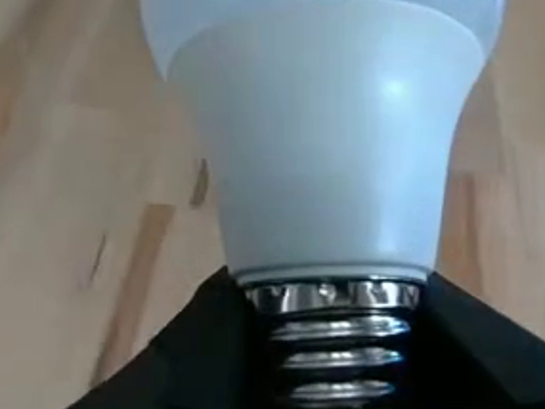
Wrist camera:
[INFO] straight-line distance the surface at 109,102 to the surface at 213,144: 17.1 centimetres
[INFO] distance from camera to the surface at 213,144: 9.0 centimetres
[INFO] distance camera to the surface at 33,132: 23.6 centimetres
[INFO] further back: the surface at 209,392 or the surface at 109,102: the surface at 109,102
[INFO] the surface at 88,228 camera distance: 21.1 centimetres
